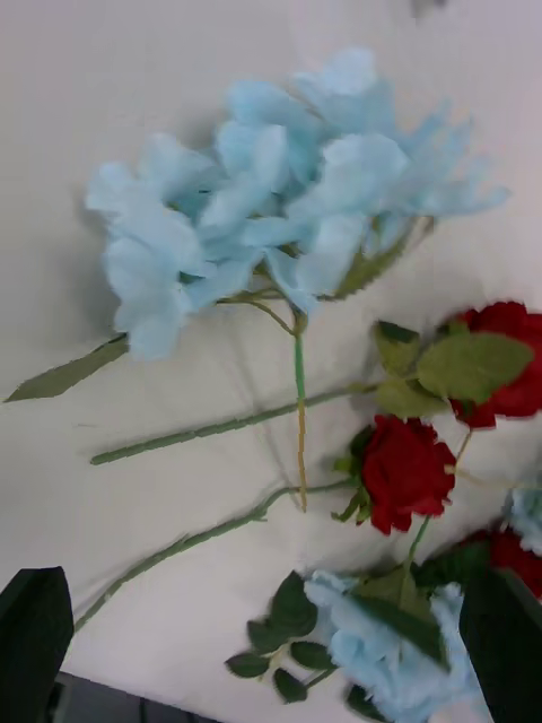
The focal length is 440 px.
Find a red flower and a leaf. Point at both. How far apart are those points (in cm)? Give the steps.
Red flower: pixel (400, 470), depth ≈ 30.5 cm
Leaf: pixel (480, 365), depth ≈ 29.0 cm
Difference across the image ≈ 8.7 cm
Depth difference = 30.5 - 29.0 = 1.5 cm
Distance = √(difference across the image² + depth difference²) = √(8.7² + 1.5²) = 8.8 cm
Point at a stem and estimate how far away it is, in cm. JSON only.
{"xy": [259, 513], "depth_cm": 33.4}
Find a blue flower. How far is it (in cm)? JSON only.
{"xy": [405, 686], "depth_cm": 35.3}
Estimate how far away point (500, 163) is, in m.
0.283
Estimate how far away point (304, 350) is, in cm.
28.7
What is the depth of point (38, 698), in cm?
8.8
